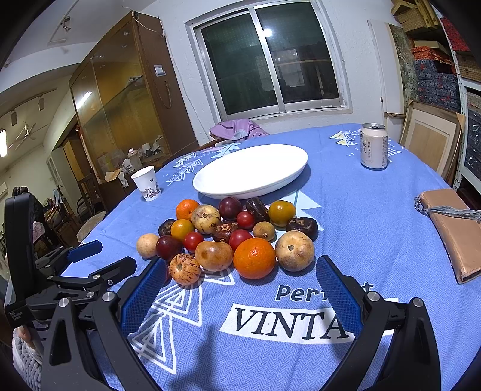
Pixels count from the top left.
### Is the tan fruit at x=294, y=250 too wide to fit in the gripper, which opens to 8 centimetres? Reply YES or NO.
NO

### Getting the striped fruit at x=184, y=268 to the tan fruit at x=294, y=250 means moving it which way on screen, right or left?
Right

### is the empty white plate at x=251, y=173 down or up from the striped fruit at x=184, y=268 in the photo? one word answer
Up

